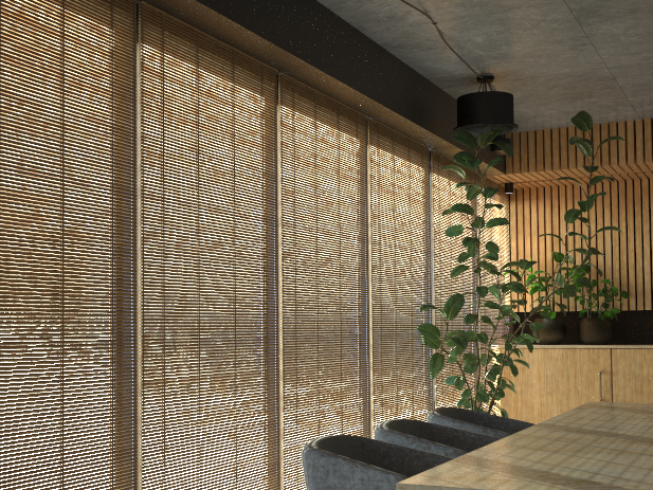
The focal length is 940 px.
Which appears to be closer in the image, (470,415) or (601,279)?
(470,415)

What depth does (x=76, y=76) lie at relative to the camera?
4112 millimetres

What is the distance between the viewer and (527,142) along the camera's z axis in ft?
32.6

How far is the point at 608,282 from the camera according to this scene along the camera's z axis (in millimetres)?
10291

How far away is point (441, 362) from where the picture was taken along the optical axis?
8012 mm

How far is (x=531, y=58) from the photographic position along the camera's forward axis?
7265 mm

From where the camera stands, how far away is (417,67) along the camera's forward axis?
7422mm

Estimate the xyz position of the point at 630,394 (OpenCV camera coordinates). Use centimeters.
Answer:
(312, 154, 978)

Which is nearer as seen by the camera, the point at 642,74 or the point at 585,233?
the point at 642,74

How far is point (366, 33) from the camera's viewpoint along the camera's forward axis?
655cm

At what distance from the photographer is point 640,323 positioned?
416 inches

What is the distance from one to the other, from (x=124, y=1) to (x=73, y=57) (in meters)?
0.51

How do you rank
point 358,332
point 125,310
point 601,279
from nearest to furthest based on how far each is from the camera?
point 125,310
point 358,332
point 601,279

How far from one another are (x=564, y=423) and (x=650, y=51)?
128 inches

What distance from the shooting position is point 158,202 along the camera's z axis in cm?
463

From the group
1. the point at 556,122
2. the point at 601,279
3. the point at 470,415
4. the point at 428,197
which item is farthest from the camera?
the point at 601,279

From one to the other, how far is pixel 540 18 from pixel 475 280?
12.6 feet

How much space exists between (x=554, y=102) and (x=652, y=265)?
8.90 ft

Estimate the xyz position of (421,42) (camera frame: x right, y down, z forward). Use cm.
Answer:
(67, -143, 680)

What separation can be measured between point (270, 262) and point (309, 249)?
0.57 meters

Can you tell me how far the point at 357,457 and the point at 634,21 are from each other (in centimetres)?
363

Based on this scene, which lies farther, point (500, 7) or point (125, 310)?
point (500, 7)

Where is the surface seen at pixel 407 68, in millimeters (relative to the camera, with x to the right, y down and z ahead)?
(624, -1359, 7358)
